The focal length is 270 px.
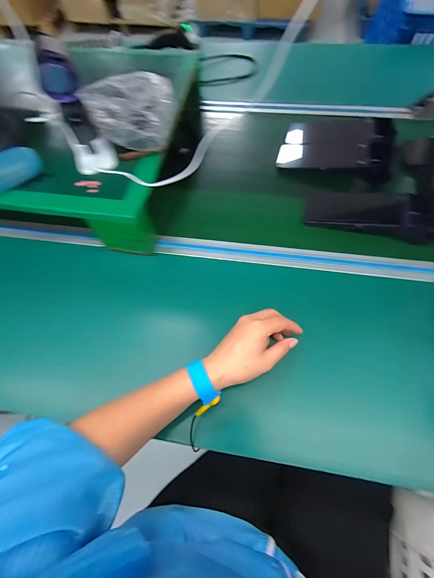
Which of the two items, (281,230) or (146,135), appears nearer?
(146,135)

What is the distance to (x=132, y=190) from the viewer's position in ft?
1.407

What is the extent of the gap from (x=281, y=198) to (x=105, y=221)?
0.531 m

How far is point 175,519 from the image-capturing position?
0.387m

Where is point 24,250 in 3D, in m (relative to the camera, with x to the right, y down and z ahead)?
(-0.594, -0.118, 0.827)

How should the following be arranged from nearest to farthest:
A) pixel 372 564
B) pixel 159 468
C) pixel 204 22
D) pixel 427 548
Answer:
1. pixel 427 548
2. pixel 372 564
3. pixel 159 468
4. pixel 204 22

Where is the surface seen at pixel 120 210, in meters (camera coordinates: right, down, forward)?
(-0.150, -0.122, 0.416)

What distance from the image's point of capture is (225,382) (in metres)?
0.330

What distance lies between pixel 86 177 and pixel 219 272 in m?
0.814

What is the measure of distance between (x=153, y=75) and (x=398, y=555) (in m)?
0.889

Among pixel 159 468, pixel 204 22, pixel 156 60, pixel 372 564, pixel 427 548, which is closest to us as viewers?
pixel 427 548

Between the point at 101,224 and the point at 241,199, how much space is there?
1.507 feet

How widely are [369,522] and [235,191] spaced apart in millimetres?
769

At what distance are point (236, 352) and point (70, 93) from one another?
408 mm

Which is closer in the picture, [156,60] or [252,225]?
[156,60]

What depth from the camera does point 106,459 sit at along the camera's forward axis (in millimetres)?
269

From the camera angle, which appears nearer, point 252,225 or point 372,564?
point 372,564

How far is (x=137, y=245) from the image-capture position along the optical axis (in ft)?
1.610

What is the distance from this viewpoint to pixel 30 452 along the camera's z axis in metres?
0.245

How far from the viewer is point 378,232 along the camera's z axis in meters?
0.487

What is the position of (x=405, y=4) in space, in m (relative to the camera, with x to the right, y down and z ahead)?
(0.577, -0.870, 0.818)

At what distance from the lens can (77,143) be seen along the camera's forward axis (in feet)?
1.428

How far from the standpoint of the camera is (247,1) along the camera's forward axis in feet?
6.357
